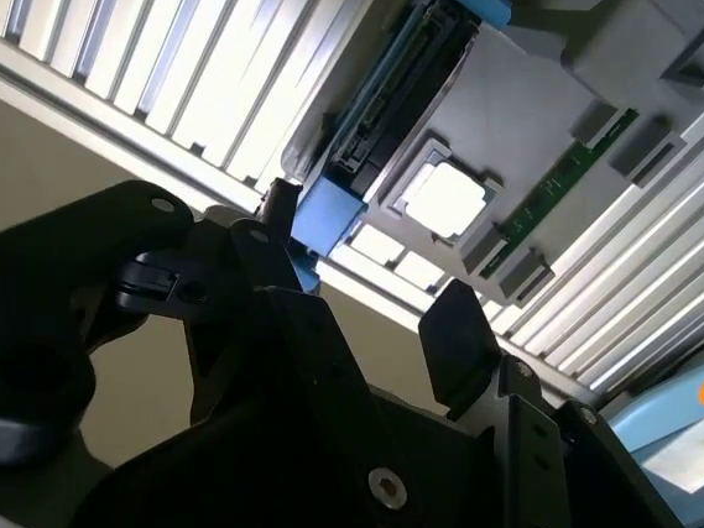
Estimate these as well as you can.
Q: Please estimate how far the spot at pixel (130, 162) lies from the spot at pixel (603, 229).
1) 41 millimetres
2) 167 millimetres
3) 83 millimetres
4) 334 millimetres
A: 4
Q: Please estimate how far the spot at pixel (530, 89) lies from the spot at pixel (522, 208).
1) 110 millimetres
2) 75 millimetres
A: 2
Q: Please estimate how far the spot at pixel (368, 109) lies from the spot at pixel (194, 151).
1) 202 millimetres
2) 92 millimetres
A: 1
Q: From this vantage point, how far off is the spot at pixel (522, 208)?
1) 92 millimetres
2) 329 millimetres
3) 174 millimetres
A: 2
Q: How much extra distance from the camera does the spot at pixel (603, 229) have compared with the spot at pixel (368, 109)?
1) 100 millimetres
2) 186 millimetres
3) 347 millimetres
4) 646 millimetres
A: 2
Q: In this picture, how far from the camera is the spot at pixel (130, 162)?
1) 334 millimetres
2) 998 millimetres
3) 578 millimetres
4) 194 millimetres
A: 1
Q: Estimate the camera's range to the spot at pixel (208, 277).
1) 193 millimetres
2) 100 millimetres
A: 2
